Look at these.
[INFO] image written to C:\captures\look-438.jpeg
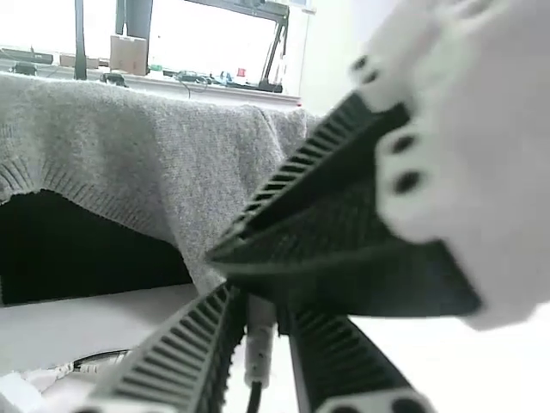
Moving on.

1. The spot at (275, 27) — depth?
~295.4 cm.
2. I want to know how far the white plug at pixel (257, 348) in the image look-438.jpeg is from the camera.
~12.7 cm.
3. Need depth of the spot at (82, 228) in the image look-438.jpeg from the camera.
~44.7 cm.
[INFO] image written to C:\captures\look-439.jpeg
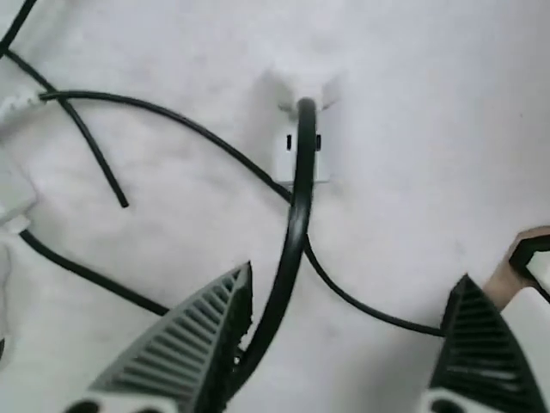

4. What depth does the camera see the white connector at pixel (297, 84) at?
~17.0 cm.
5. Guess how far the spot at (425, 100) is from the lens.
~16.9 cm.
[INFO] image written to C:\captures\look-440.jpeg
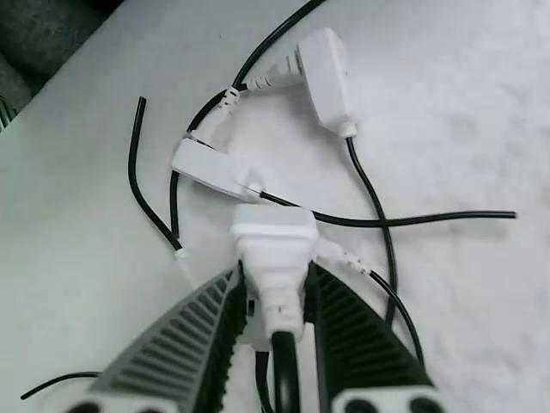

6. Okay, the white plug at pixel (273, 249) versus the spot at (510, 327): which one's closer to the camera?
The white plug at pixel (273, 249).
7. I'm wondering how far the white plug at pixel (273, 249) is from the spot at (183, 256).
~15.4 cm.
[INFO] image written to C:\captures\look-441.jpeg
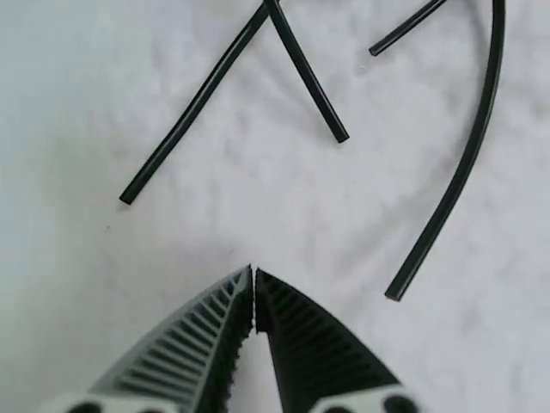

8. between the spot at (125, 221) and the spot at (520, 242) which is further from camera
The spot at (125, 221).
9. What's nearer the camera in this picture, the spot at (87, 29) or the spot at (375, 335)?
The spot at (375, 335).
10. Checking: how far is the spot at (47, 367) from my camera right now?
~15.8 cm.
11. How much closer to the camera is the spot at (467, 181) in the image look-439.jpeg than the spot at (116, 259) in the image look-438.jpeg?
29.9 cm.
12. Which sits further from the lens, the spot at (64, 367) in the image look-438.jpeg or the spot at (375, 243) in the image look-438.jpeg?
The spot at (64, 367) in the image look-438.jpeg.
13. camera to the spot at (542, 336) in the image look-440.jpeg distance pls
~17.7 cm.
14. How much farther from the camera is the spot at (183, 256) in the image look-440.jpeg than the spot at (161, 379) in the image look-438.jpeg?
18.5 cm.
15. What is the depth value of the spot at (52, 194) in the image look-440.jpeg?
~32.9 cm.
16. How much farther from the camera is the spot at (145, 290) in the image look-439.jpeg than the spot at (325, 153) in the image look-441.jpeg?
7.3 cm.
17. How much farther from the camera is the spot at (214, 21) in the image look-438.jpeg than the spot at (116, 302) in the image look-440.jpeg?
251.2 cm.
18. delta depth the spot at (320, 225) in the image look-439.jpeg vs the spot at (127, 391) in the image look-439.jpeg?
~11.4 cm.
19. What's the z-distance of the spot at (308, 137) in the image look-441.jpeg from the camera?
~14.9 cm.
